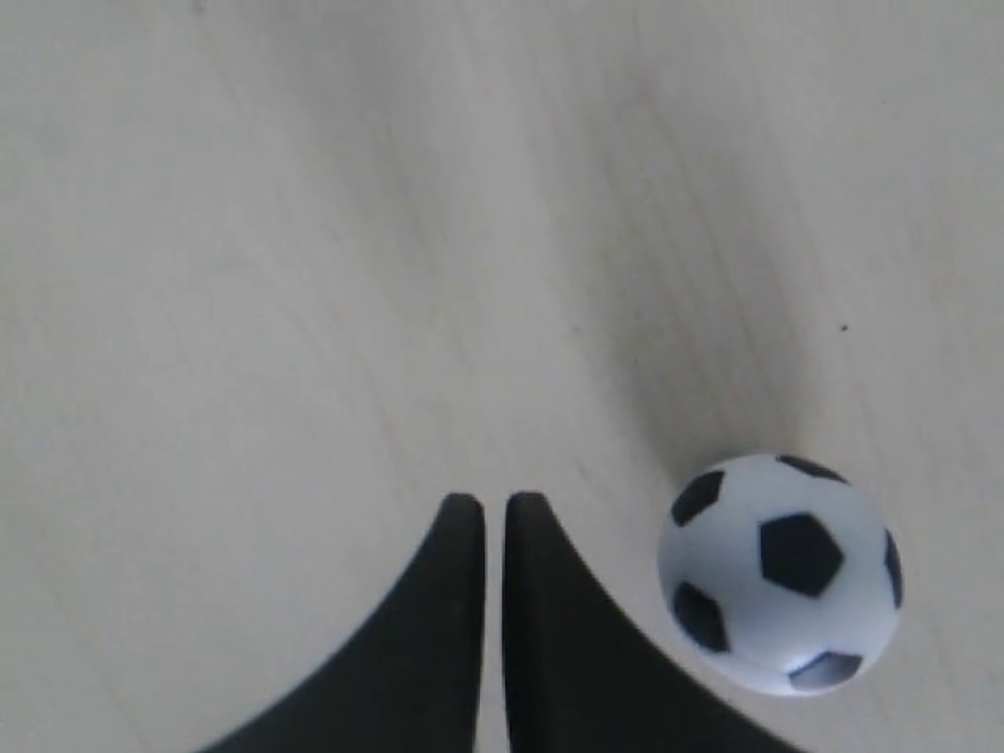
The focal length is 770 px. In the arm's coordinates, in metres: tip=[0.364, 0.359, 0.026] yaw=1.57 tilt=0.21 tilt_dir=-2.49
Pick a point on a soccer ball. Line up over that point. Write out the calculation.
Soccer ball: pixel (778, 557)
Going straight down, the gripper lands at: (508, 500)
Error right in the image ≈ 0.039 m
Error up in the image ≈ 0.008 m, ignoring height (the point only appears below the landing spot because of the viewpoint)
Image right, in the arm's axes = (cos(yaw), sin(yaw)) = (cos(1.57), sin(1.57)) = (0.001, 1.000)
Image up, in the arm's axes = (-sin(yaw), cos(yaw)) = (-1.000, 0.001)
Move = error right × image right + error up × image up = 0.039 × (0.001, 1.000) + 0.008 × (-1.000, 0.001) = (-0.008, 0.039) m
Goal = tip + move = (0.364, 0.359) + (-0.008, 0.039) = (0.356, 0.398) m
Distance to move = √((-0.008)² + 0.039²) = 0.040 m
Lined up already (within 0.02 m)? 0.040 ≥ 0.02, so no
